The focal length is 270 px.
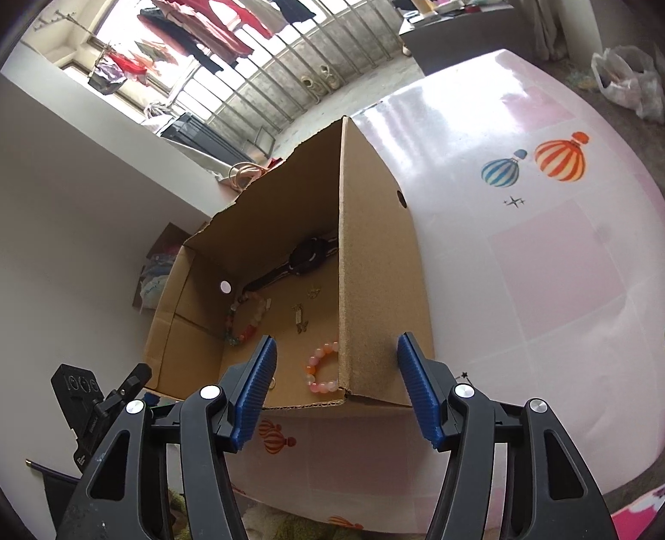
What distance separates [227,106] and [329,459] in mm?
2414

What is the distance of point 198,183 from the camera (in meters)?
1.165

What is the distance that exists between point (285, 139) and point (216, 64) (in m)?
0.880

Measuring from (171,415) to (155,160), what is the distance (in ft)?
4.322

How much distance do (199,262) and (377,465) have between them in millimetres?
331

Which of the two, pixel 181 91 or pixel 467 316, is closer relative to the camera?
pixel 467 316

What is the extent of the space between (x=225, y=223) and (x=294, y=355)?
7.00 inches

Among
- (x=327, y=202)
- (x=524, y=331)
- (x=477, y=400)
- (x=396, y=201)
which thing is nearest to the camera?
(x=477, y=400)

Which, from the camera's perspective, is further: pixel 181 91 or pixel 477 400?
pixel 181 91

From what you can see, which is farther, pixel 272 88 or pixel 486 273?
pixel 272 88

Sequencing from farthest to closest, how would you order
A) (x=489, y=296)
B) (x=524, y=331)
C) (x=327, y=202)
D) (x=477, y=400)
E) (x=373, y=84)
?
(x=373, y=84), (x=327, y=202), (x=489, y=296), (x=524, y=331), (x=477, y=400)

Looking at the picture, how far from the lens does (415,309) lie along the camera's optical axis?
0.536 ft

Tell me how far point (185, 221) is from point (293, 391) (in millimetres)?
1165

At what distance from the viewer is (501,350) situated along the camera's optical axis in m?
0.146

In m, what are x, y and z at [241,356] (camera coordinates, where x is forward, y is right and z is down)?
(0.302, -0.113, 0.107)

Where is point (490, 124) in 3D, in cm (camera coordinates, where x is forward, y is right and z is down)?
(22.3, 17.5, -16.4)

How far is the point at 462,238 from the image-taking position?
20.0 cm

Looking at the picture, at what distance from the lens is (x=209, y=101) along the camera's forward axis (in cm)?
172.4

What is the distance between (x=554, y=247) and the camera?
146 millimetres

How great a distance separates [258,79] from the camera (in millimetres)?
1648

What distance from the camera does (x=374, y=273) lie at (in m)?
0.135

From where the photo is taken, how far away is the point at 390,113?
0.344 m

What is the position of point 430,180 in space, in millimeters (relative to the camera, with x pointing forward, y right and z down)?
(246, 99, -91)
